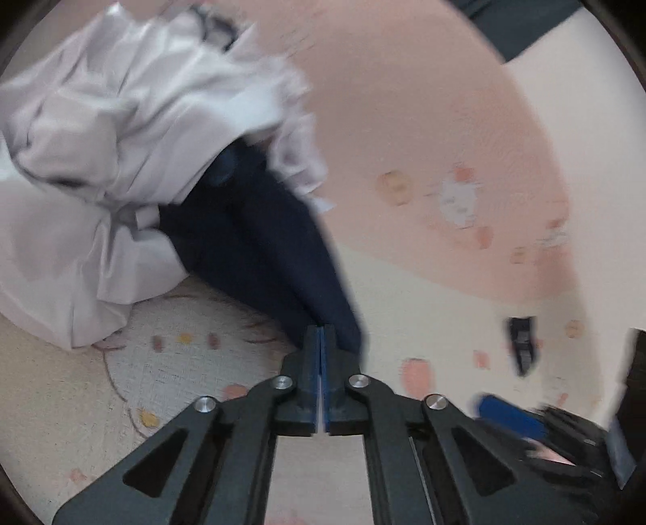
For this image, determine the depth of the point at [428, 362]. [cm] Seen from the camera, the point at [428, 362] lies at a depth of 26.4 cm.
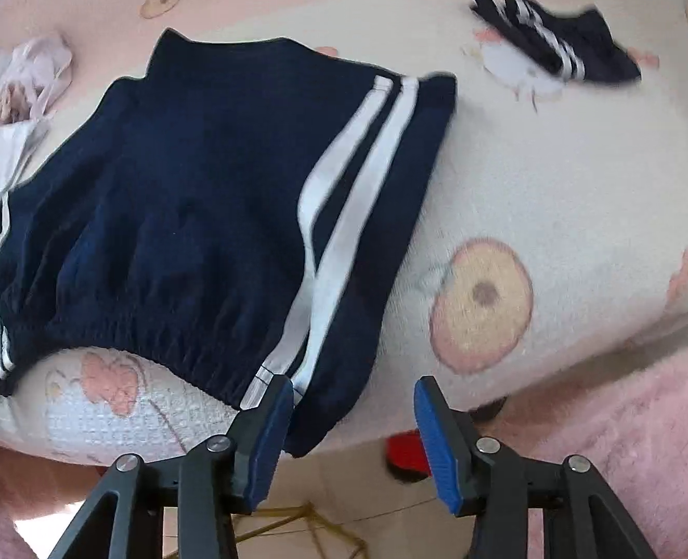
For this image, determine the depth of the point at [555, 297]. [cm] Seen from the camera, the point at [555, 297] lies at a depth of 13.7 cm.
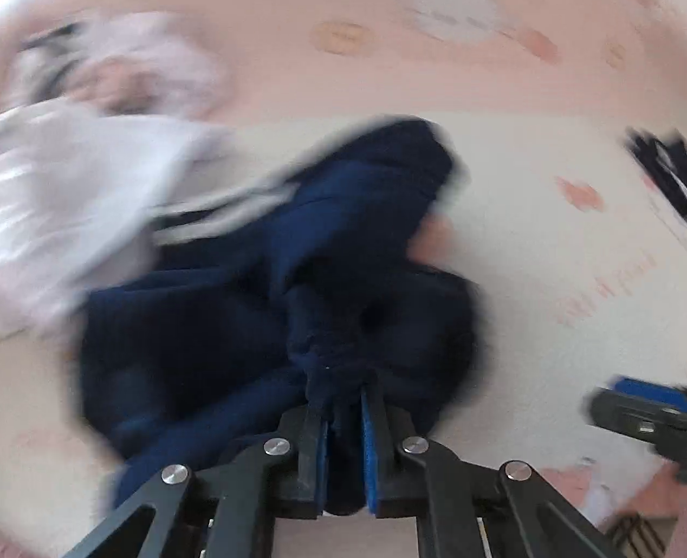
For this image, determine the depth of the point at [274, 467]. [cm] Seen from the camera, the point at [274, 467] lies at a depth of 6.8 cm.
